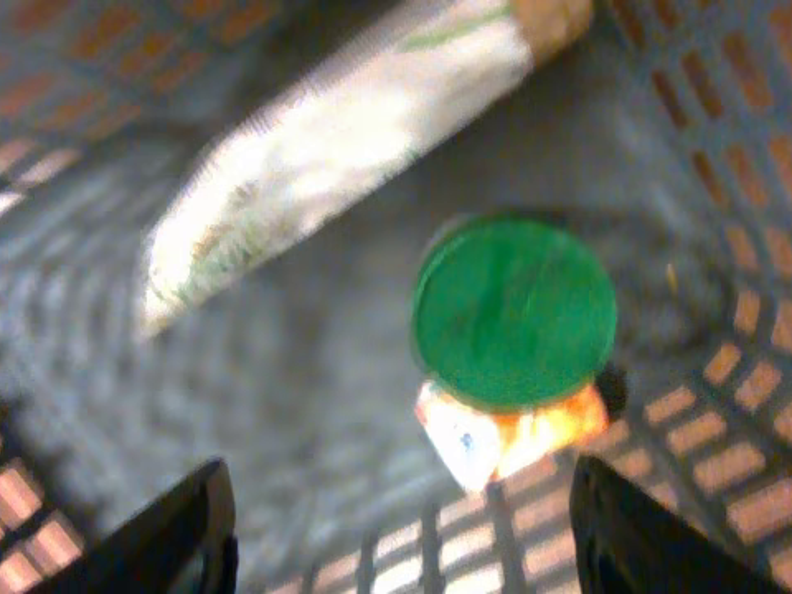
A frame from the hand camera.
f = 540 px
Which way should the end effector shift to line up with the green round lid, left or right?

right

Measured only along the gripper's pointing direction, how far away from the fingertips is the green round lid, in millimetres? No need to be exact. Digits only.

80

